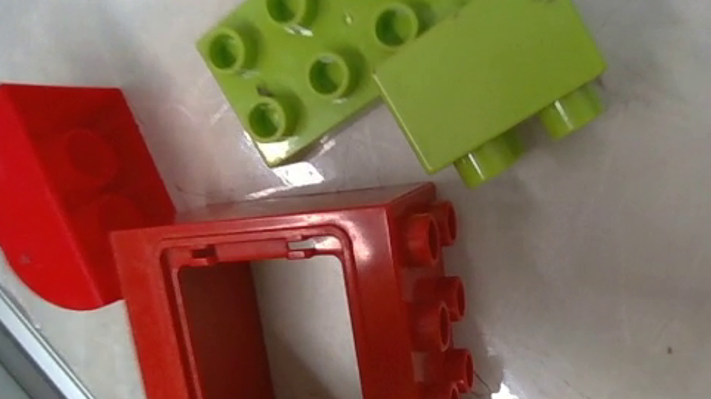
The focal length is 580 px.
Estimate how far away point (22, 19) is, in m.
0.143
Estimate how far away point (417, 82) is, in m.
0.090
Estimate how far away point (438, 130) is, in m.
0.090
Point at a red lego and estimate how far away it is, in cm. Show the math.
Pixel: (53, 160)
Edges: (18, 84), (116, 299)
Apparent size = √((116 - 18)² + (299 - 84)²) = 236 px
Real size ≈ 4.7 cm
Depth = focal length × real size / apparent size = 580 × 4.7 / 236 = 11.6 cm
